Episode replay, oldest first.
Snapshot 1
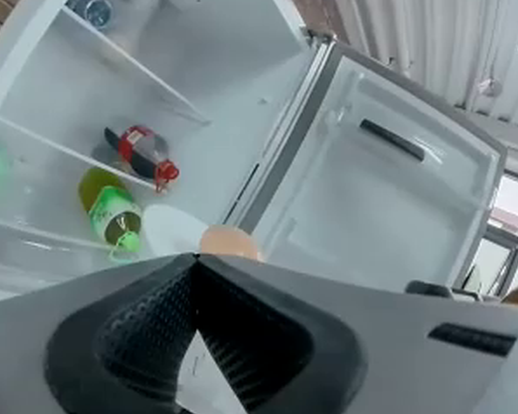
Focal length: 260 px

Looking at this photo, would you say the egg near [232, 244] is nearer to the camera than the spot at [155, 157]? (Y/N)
Y
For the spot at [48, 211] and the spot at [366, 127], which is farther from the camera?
the spot at [48, 211]
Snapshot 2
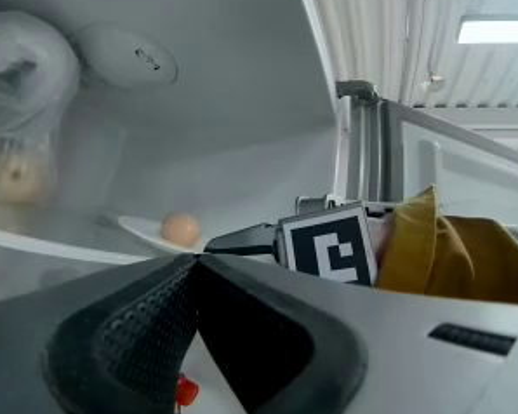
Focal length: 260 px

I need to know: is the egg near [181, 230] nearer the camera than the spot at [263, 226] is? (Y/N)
N
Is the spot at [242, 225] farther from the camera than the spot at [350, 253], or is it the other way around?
the spot at [242, 225]
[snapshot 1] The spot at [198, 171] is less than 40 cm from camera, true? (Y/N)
N
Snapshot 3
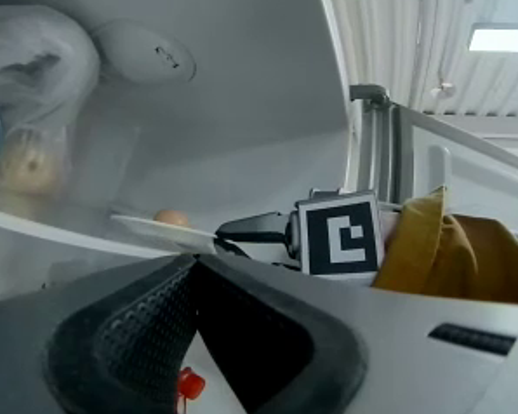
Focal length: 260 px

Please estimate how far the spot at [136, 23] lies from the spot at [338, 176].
30.4 cm
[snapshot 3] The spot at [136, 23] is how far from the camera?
18.8 cm
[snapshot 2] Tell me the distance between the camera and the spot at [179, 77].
26.2 cm
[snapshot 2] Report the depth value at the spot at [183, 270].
10.3 cm
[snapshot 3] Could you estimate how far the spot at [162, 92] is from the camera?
32.7 cm
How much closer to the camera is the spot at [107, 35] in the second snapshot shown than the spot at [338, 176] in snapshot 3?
16.4 cm
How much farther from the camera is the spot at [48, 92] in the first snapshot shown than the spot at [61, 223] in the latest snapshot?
7.7 cm
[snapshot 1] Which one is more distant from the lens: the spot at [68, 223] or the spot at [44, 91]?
the spot at [68, 223]
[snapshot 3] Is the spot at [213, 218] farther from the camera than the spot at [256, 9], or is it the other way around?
the spot at [213, 218]
